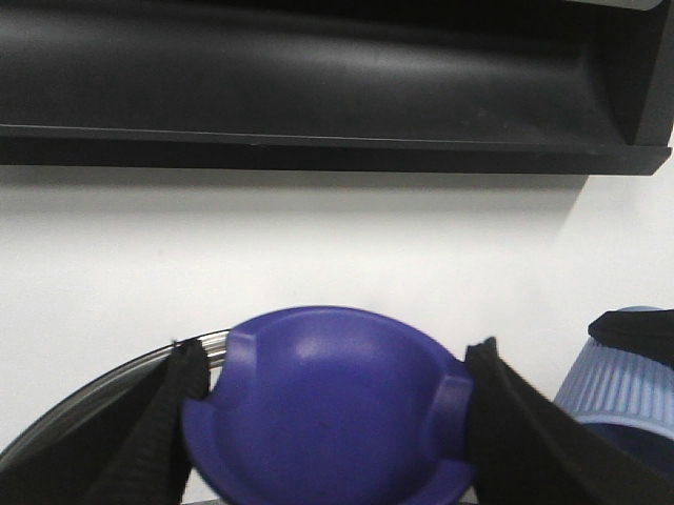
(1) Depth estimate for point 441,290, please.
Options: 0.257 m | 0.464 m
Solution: 0.464 m
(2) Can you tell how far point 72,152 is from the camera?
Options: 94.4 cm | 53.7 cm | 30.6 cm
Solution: 30.6 cm
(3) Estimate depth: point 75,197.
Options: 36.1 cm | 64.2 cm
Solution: 36.1 cm
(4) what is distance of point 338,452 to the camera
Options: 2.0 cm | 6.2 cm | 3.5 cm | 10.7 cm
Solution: 10.7 cm
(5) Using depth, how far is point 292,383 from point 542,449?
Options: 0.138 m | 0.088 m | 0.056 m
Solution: 0.056 m
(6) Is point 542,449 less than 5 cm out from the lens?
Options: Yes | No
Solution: No
